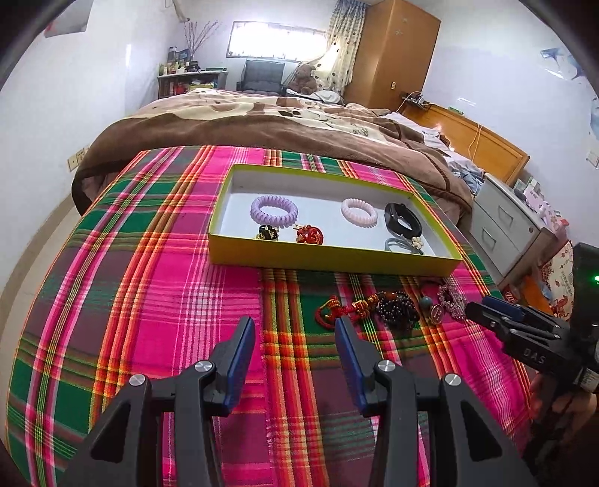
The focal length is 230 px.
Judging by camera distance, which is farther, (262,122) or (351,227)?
(262,122)

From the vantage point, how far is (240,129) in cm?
66.5

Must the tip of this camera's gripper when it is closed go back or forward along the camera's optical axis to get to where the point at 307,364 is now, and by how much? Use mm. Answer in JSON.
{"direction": "forward", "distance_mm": 20}

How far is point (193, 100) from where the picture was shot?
0.814 meters

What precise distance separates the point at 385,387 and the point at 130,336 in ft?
0.550

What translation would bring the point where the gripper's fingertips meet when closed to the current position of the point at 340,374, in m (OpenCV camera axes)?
(0.032, 0.045, 0.018)

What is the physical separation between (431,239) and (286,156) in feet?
0.961

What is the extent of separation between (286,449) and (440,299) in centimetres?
20.9

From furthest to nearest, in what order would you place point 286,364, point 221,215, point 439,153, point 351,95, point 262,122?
point 351,95 → point 439,153 → point 262,122 → point 221,215 → point 286,364

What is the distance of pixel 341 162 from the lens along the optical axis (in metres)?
0.436

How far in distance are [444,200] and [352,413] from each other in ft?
3.229

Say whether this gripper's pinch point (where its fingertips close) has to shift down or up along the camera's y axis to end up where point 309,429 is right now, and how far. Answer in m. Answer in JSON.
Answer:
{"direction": "down", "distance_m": 0.070}

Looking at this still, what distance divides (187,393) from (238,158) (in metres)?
0.382

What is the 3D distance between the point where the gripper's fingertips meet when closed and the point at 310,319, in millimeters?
49

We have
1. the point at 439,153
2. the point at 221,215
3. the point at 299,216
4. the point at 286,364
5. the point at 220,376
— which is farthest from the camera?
the point at 439,153

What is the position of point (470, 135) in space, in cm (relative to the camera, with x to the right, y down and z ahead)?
(125.9, -91.5, 111.7)

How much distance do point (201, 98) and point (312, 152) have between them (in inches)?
30.31

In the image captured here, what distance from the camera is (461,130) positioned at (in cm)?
118.9

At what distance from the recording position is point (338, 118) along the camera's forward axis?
1020mm

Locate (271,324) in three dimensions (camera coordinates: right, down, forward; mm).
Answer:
(-19, 46, 168)

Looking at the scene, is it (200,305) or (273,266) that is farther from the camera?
(273,266)

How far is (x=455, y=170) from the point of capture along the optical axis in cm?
100.6

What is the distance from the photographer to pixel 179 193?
26.4 centimetres

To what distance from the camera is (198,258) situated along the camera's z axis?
0.197 m

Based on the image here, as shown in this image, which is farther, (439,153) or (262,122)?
(439,153)

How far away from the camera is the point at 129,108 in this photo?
127.4cm

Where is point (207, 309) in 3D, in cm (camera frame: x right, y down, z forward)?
(-6.8, 3.6, 16.5)
